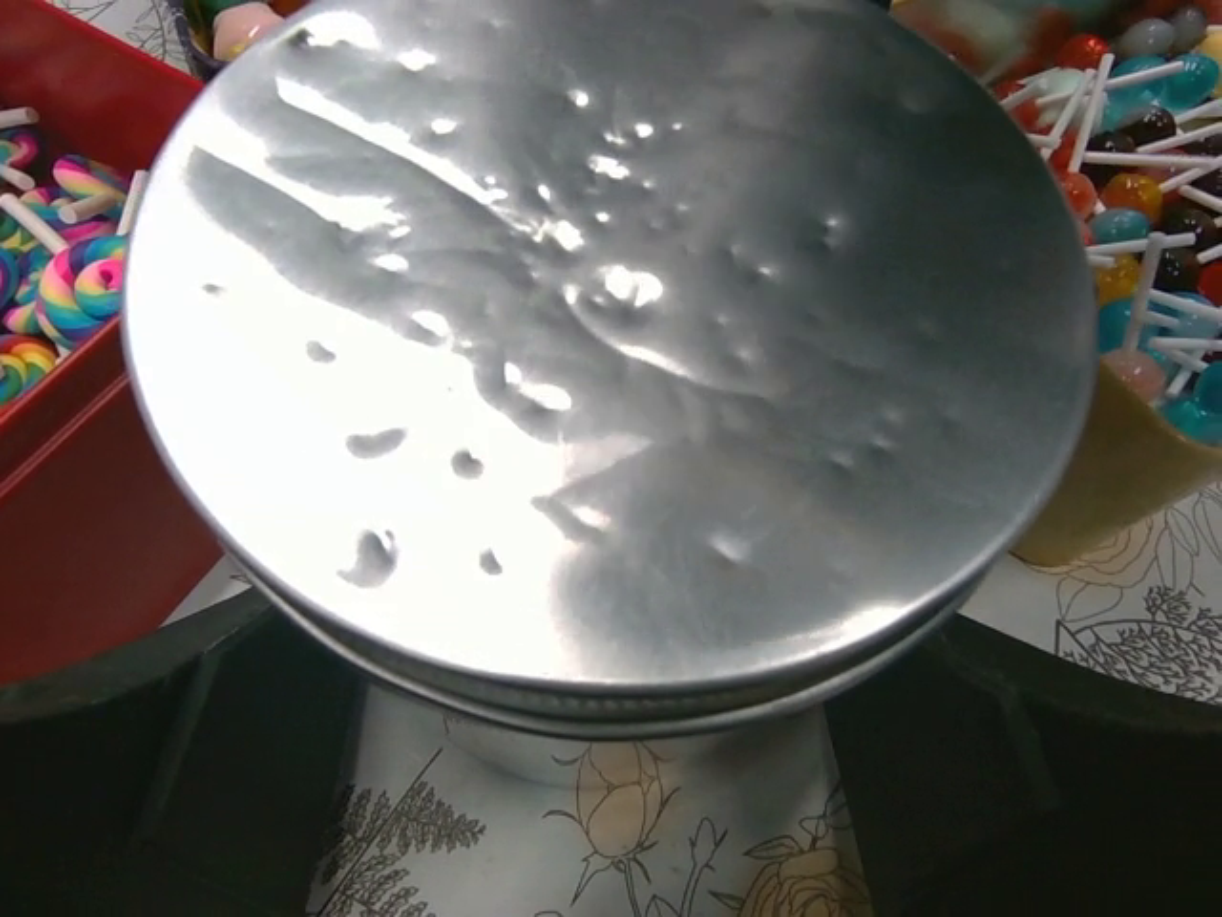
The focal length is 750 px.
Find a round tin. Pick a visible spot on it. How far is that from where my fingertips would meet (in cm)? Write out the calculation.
Where the fingertips would meet: at (589, 556), depth ~ 14.9 cm
Round tin: at (617, 358), depth ~ 6.0 cm
Forward = object depth - fingertip depth = 6.0 - 14.9 = -8.9 cm
Right of the fingertips ~ 0.3 cm
Down from the fingertips ~ -2.6 cm
Distance = sqrt(forward**2 + right**2 + down**2) = sqrt((-8.9)**2 + 0.3**2 + (-2.6)**2) = 9.3 cm
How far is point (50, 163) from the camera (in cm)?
18.9
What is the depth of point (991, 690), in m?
0.076
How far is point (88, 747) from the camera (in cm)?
6.3
